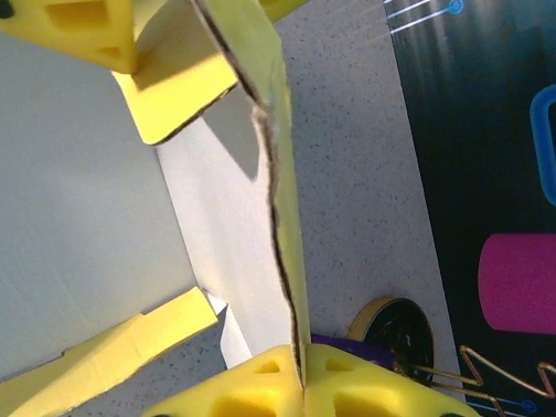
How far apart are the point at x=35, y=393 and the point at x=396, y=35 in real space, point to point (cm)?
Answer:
Approximately 50.8 centimeters
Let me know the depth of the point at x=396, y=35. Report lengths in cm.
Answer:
Approximately 52.5 centimeters
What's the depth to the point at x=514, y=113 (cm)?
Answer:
Approximately 45.5 centimeters
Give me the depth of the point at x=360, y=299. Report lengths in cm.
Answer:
Approximately 46.2 centimeters
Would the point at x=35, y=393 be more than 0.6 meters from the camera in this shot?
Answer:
No
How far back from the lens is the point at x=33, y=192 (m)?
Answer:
Approximately 0.236 meters
